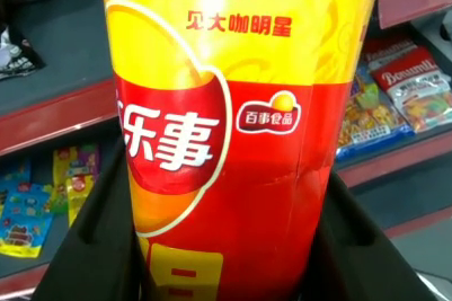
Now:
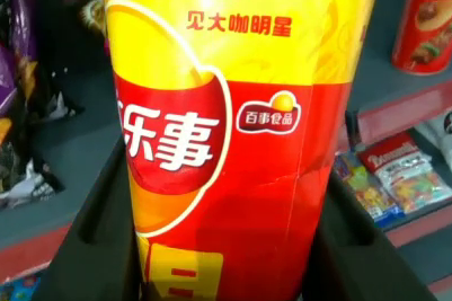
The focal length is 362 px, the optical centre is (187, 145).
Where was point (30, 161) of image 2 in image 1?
[6, 30]
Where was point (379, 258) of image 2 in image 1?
on the gripper
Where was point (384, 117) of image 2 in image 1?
out of view
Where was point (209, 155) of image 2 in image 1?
moved
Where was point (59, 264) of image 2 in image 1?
on the gripper
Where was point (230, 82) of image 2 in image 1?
moved
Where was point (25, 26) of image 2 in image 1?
out of view
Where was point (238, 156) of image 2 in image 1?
moved
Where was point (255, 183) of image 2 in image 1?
moved
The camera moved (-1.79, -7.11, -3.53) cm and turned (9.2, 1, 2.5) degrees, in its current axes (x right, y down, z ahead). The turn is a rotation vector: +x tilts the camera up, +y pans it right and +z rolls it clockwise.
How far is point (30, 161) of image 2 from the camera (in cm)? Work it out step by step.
Match in image 1: (6, 30)
Lens distortion: small
With the camera's turn undone = (6, 30) rotated by (-9.2, -1, -2.5) degrees = (1, 98)
Parallax in y = 98 − 161 = -63 px
Pixels from centre = 98 − 145 = -47 px
Depth = (focal length × move down − pixels from centre × move ahead) ÷ parallax = (362 × (-7.11) − (-47) × (-3.53)) ÷ (-63) = (-2573.82 − 165.91) ÷ (-63) = -2739.73 ÷ (-63) = 43.5 cm
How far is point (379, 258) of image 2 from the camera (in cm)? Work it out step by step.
Match in image 1: it moves with the camera, so can't triangulate
Depth ≈ 7.2 cm
